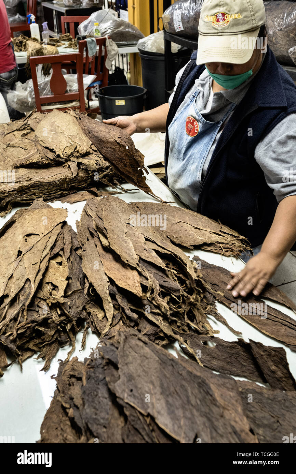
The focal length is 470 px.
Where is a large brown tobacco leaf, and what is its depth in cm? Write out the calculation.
Position in the image: (142, 398)
Edge pixels: (54, 395), (241, 406)
Apparent size = √((241 − 54)² + (406 − 395)²) = 187 px
True size ≈ 47.7 cm
Distance = focal length × true size ÷ apparent size = 470 × 47.7 ÷ 187 = 119.9 cm
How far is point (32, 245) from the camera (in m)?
1.533
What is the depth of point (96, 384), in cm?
124.2
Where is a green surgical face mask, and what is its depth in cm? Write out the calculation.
Position in the image: (231, 78)
Edge pixels: (214, 80), (252, 74)
Apparent size = √((252 − 214)² + (80 − 74)²) = 38 px
True size ≈ 12.6 cm
Distance = focal length × true size ÷ apparent size = 470 × 12.6 ÷ 38 = 155.8 cm
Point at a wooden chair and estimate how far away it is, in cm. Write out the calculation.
Position in the image: (95, 66)
Edge pixels: (95, 39), (97, 110)
Apparent size = √((97 − 95)² + (110 − 39)²) = 71 px
True size ≈ 55.3 cm
Distance = focal length × true size ÷ apparent size = 470 × 55.3 ÷ 71 = 366.1 cm
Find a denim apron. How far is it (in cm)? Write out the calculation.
Position in the image: (190, 150)
Edge pixels: (182, 202), (199, 90)
Apparent size = √((199 − 182)² + (202 − 90)²) = 113 px
True size ≈ 42.7 cm
Distance = focal length × true size ÷ apparent size = 470 × 42.7 ÷ 113 = 177.6 cm
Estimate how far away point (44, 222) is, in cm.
162.5
